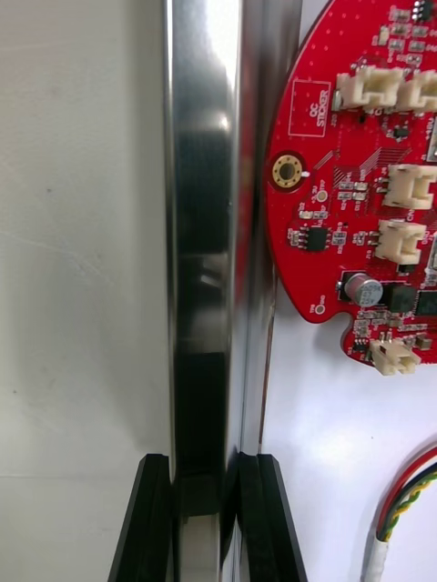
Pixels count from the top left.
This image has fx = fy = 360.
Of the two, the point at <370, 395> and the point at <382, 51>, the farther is the point at <370, 395>.
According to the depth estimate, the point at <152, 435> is 4 inches from the camera.
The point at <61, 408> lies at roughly 4 inches from the camera.
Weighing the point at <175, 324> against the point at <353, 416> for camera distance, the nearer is the point at <175, 324>.
